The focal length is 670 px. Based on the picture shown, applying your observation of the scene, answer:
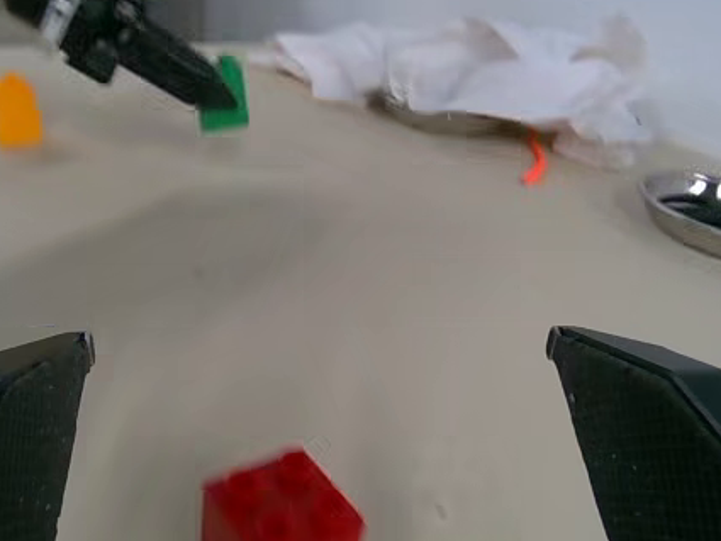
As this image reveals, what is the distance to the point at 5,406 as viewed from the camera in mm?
68

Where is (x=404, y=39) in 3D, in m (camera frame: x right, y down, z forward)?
(0.045, -0.242, 0.716)

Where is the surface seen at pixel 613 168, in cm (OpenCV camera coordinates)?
(22.8, -9.3, 63.4)

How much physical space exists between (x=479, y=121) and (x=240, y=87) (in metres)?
0.272

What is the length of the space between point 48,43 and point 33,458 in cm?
36.5

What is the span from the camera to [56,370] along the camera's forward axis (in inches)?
3.31

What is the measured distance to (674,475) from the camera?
7.5cm

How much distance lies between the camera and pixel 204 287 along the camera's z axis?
1.069 ft

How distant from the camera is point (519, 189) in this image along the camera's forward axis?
0.538 meters

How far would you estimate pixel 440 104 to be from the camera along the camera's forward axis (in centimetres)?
63.0

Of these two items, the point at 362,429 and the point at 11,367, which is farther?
the point at 362,429

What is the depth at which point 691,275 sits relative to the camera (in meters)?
0.438

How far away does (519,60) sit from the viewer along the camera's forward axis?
2.118 feet

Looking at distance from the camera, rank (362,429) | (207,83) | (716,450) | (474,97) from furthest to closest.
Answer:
(474,97), (207,83), (362,429), (716,450)

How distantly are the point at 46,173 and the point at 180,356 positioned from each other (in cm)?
21.5

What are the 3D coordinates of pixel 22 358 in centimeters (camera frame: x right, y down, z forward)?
(-4.2, 1.1, 8.0)

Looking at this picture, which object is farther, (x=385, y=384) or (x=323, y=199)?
(x=323, y=199)

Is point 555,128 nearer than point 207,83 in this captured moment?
No

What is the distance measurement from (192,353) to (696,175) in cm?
46.4

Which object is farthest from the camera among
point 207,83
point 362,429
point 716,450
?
point 207,83

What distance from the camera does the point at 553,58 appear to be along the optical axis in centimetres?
64.9

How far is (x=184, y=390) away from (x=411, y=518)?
99mm

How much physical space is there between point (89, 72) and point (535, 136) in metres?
0.438
